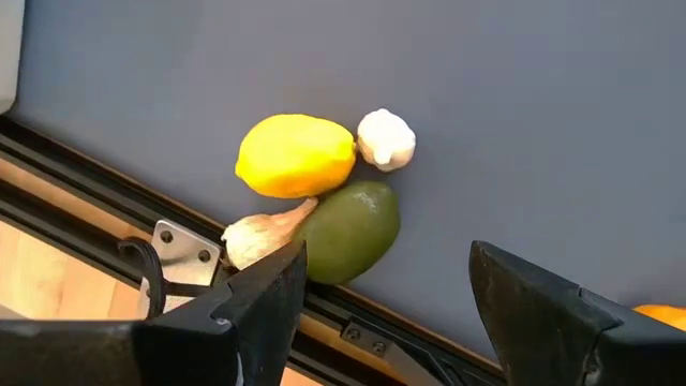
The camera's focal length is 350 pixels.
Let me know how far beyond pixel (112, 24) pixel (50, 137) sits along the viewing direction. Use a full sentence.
The extra depth of pixel (50, 137) over pixel (112, 24) is 1.4 inches.
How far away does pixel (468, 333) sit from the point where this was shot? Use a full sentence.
The z-distance from the camera to pixel (468, 333) is 10.2 inches.
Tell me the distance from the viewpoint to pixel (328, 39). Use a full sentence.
In this image, the depth of pixel (328, 39) is roughly 8.0 inches.
